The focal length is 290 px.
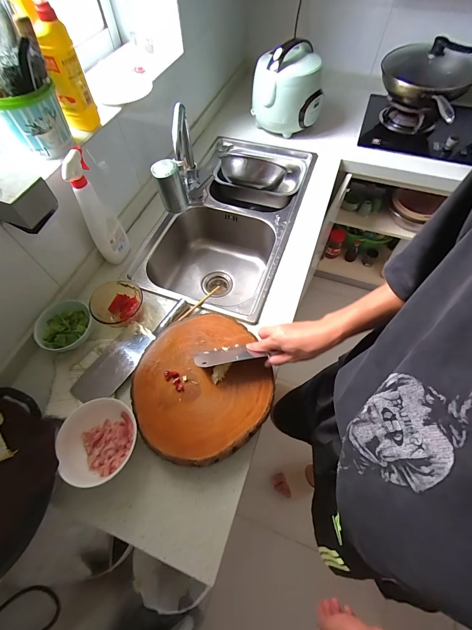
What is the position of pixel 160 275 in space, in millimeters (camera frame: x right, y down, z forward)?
(-279, -148, 1041)

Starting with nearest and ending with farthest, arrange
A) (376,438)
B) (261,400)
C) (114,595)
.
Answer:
(376,438) → (261,400) → (114,595)

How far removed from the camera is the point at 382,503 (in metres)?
0.31

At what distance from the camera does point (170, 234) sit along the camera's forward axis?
39.12 inches

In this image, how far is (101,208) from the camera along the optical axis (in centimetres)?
68.1

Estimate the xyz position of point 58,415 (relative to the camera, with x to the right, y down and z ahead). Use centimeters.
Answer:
(-36.9, 20.7, 59.5)

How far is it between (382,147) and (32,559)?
1634 millimetres

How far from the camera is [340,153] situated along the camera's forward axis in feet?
3.86

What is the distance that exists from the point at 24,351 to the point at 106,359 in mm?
185

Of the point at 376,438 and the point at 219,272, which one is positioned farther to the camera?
the point at 219,272

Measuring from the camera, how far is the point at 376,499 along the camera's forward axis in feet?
1.05

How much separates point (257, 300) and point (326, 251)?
976 mm

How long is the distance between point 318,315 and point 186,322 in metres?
1.18

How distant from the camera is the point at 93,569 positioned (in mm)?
883

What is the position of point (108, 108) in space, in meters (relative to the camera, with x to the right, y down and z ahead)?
(-0.335, -0.544, 0.729)

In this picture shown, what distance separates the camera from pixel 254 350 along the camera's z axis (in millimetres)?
584

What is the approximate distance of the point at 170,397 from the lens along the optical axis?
583 mm

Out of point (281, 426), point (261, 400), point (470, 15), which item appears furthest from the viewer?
point (470, 15)

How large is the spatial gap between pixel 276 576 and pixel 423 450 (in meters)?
1.27

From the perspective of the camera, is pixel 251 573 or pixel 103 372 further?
pixel 251 573

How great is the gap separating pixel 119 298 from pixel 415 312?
643 mm

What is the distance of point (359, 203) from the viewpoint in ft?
4.30

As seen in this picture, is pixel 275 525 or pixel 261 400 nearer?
pixel 261 400
